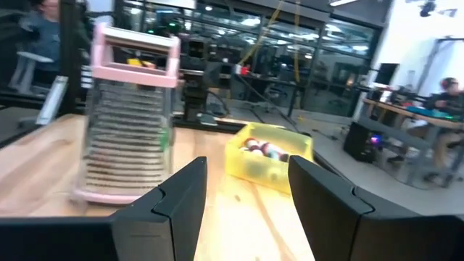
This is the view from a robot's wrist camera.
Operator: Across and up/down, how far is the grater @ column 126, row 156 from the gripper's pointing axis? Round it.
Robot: You'd move 16 centimeters to the left and 10 centimeters down.
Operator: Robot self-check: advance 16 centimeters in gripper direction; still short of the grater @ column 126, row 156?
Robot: Yes.
